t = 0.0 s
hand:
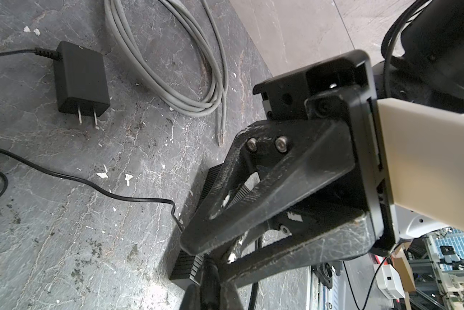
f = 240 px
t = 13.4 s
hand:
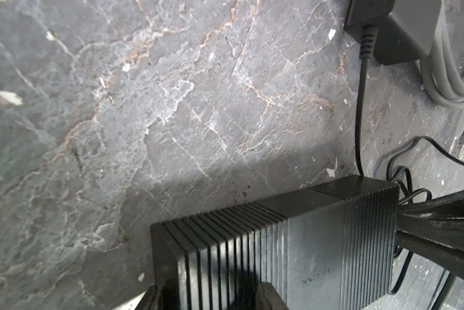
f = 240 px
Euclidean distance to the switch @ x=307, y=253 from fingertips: 4.8 centimetres
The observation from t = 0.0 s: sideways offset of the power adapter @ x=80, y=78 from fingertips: left: 10.5 centimetres
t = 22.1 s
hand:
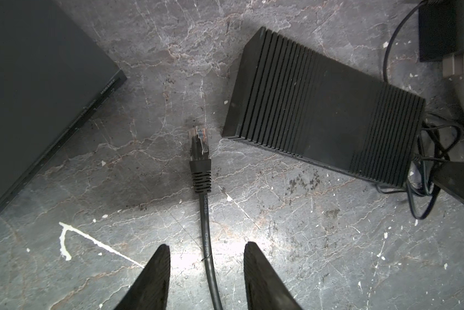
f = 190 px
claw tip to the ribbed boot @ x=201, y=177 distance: 4.8 centimetres
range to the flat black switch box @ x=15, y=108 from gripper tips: 12.2 centimetres
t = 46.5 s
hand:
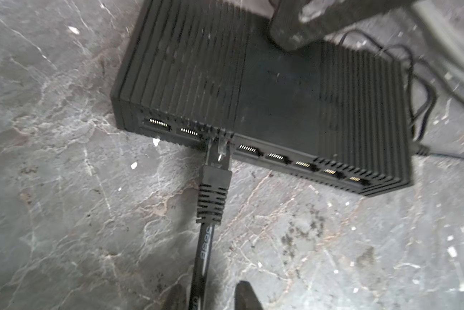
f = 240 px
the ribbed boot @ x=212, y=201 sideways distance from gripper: right: 0.2 centimetres
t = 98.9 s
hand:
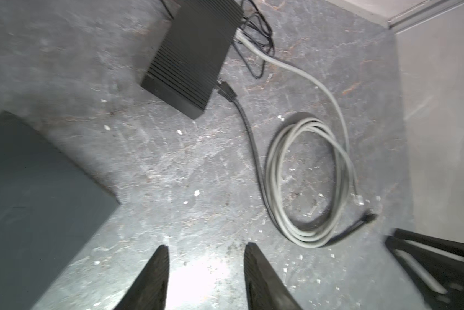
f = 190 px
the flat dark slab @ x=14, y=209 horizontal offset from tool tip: left: 13.4 centimetres
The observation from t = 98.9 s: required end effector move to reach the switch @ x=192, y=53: left: 1.2 centimetres, up: 8.5 centimetres, forward: 15.2 centimetres
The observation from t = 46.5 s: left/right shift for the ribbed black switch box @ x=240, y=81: right: 1.5 centimetres
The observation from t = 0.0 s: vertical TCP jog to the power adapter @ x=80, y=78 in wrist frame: up: 5.7 centimetres
